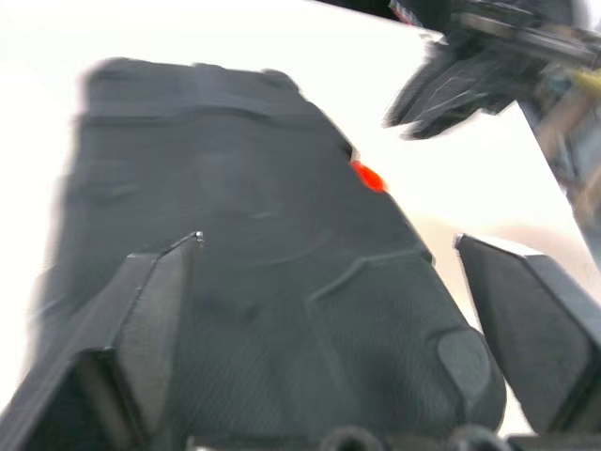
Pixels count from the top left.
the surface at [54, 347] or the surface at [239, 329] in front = The surface at [54, 347].
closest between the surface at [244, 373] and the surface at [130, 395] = The surface at [130, 395].
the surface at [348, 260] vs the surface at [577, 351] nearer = The surface at [577, 351].
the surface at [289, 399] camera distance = 12.5 centimetres.
